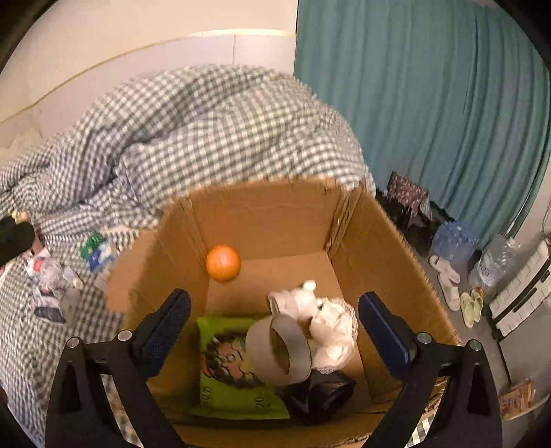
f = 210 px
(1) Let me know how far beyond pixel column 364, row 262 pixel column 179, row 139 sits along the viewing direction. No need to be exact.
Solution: Around 9 centimetres
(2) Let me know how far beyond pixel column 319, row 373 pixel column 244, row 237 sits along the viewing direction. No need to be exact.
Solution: Around 13 centimetres
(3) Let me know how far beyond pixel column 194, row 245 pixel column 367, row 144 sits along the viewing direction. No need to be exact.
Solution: Around 108 centimetres
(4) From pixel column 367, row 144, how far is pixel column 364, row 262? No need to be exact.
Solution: Around 142 centimetres
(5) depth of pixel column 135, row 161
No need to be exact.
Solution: Around 34 centimetres
